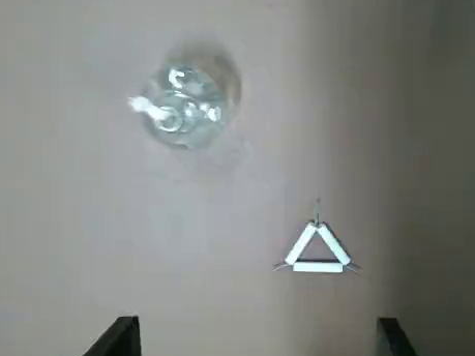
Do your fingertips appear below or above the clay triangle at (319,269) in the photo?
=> below
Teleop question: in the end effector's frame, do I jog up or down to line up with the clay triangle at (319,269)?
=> down
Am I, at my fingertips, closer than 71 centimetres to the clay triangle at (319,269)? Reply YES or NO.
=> YES
